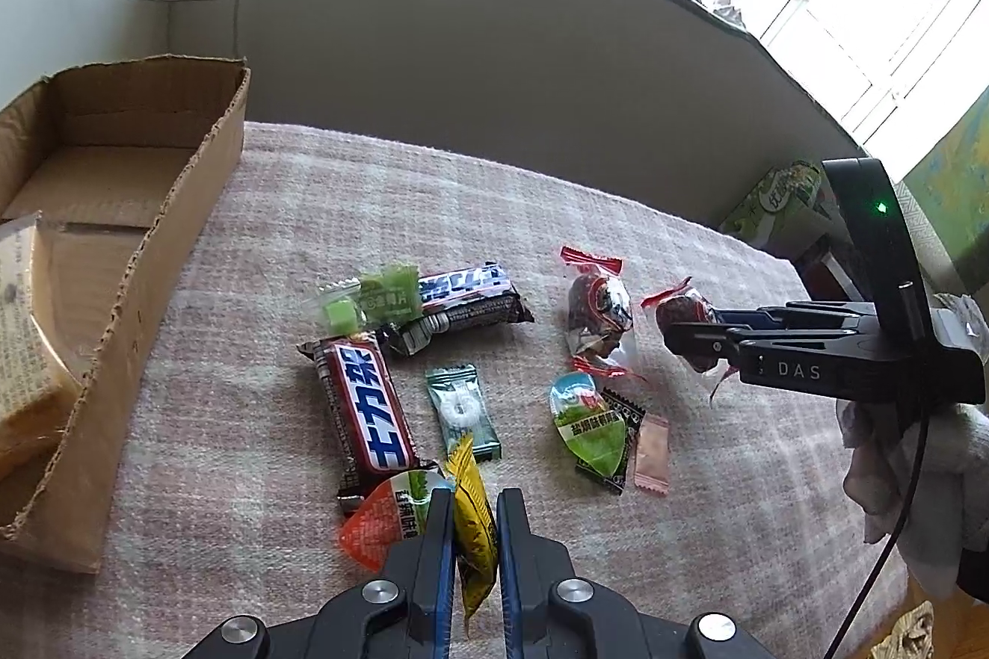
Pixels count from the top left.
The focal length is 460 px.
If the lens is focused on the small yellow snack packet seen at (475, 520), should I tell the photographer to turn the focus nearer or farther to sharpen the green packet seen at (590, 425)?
Farther.

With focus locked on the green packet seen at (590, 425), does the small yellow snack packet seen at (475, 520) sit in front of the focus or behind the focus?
In front of the focus.

